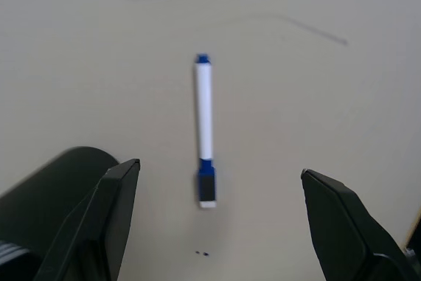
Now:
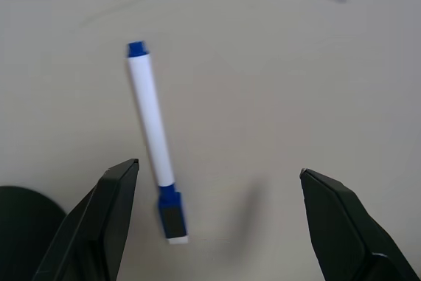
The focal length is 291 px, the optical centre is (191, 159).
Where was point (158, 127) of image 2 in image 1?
[207, 114]
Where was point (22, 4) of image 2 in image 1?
[133, 21]
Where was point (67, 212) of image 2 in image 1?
hidden
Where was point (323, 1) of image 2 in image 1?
[333, 40]
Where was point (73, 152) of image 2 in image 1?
[144, 126]
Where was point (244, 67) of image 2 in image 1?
[274, 79]
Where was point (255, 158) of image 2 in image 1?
[274, 147]
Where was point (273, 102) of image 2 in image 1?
[291, 106]
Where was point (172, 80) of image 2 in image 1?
[223, 83]
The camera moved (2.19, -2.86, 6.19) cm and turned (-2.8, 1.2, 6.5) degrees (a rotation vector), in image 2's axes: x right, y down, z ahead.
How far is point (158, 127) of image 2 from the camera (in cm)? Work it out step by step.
In image 1: (207, 114)
Lens distortion: small
Corrected for the turn = (207, 114) rotated by (2.8, -1.2, -6.5) degrees = (195, 98)
Shift in x = 195 - 158 = 37 px
Pixels from centre = 195 - 191 = 4 px
Depth = (focal length · move right - pixels from centre · move ahead) / shift = (291 · 2.19 - 4 · 6.19) / 37 = (637.29 - 24.76) / 37 = 612.53 / 37 = 16.6 cm
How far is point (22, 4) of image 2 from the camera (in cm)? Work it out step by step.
In image 1: (133, 21)
Lens distortion: small
Corrected for the turn = (133, 21) rotated by (2.8, -1.2, -6.5) degrees = (109, 11)
Shift in x = 109 - 22 = 87 px
Pixels from centre = 109 - 191 = -82 px
Depth = (focal length · move right - pixels from centre · move ahead) / shift = (291 · 2.19 - (-82) · 6.19) / 87 = (637.29 - (-507.58)) / 87 = 1144.87 / 87 = 13.2 cm
